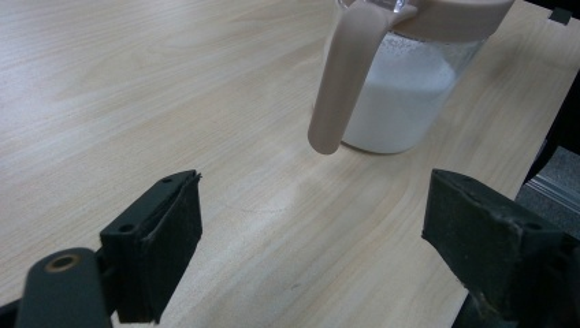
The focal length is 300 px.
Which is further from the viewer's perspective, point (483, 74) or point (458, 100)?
point (483, 74)

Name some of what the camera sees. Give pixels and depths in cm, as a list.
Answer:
- beige strap-like handle (346, 75): 12.0 cm
- jar (402, 103): 15.7 cm

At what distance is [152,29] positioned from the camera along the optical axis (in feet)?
0.816

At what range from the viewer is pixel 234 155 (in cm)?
17.3

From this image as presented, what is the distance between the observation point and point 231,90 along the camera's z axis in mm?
210

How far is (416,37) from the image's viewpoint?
12.5 centimetres

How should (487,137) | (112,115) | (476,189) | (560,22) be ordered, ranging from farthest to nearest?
(560,22) > (487,137) > (112,115) > (476,189)

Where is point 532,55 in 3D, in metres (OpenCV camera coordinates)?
(0.244, -0.110, 0.296)

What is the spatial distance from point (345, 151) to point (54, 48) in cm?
22.4

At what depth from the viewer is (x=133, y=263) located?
6.3 cm

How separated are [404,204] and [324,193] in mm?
45

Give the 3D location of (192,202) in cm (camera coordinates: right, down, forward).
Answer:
(-3.0, 1.2, 9.0)

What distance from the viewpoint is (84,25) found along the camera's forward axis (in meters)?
0.240

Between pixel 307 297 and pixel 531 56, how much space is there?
1.087 ft

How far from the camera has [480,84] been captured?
0.827 feet

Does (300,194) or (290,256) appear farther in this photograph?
(300,194)

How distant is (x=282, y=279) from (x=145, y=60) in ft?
0.617

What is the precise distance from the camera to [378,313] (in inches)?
5.00
